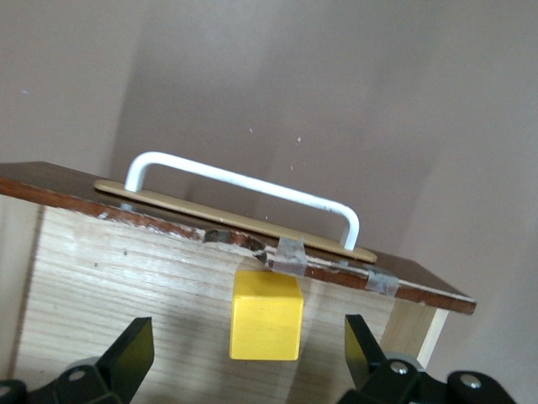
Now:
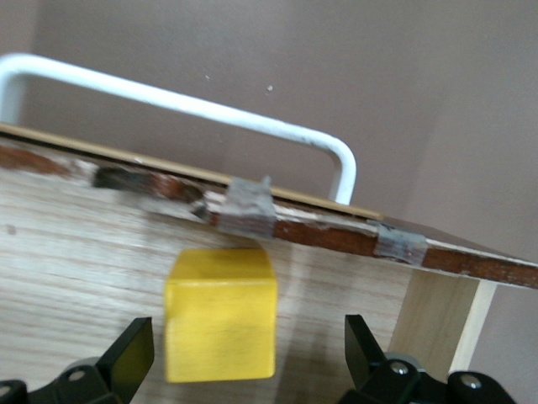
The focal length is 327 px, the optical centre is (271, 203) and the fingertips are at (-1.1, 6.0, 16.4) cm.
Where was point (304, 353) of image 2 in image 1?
[317, 347]
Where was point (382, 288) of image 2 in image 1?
[375, 303]
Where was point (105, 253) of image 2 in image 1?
[184, 270]
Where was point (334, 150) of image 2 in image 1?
[345, 215]
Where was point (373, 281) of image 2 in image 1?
[369, 298]
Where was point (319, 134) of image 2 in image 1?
[336, 204]
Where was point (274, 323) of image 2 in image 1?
[300, 326]
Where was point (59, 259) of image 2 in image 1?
[154, 273]
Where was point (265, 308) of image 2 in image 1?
[295, 316]
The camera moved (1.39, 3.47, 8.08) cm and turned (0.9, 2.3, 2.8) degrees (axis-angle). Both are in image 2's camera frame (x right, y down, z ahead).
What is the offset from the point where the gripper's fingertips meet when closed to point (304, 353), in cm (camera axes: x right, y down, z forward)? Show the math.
Same point in image 1: (317, 347)
Lens distortion: small
Corrected for the turn = (317, 347) rotated by (-0.9, -2.3, -2.8) degrees = (311, 350)
Disparity in x = 311 − 304 = 7 px, too small to triangulate
Estimated depth ≈ 20.4 cm
Right of the camera = (x − centre x) × depth / focal length = (304 − 271) × 20.4 / 327 = 2.1 cm
Down from the camera = (y − centre y) × depth / focal length = (353 − 203) × 20.4 / 327 = 9.4 cm
From the fingertips = (right, down, depth) − fingertips = (2.1, 9.4, 20.4) − (-1.1, 6.0, 16.4) = (3.2, 3.4, 4.0) cm
Between the fingers? no
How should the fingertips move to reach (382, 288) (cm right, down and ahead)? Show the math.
Same point in image 1: (375, 303)
Lens distortion: small
Corrected for the turn = (375, 303) rotated by (-0.9, -2.3, -2.8) degrees = (366, 303)
Disparity in x = 366 − 382 = -16 px
Pixels from centre = 366 − 271 = 95 px
Depth = (focal length × move right − pixels from centre × move ahead) / disparity = (327 × 1.39 − 95 × 8.08) / (-16) = (454.53 − 767.6) / (-16) = -313.07 / (-16) = 19.6 cm
Right of the camera = (x − centre x) × depth / focal length = (382 − 271) × 19.6 / 327 = 6.7 cm
Down from the camera = (y − centre y) × depth / focal length = (288 − 203) × 19.6 / 327 = 5.1 cm
From the fingertips = (right, down, depth) − fingertips = (6.7, 5.1, 19.6) − (-1.1, 6.0, 16.4) = (7.8, -0.9, 3.2) cm
Between the fingers? no
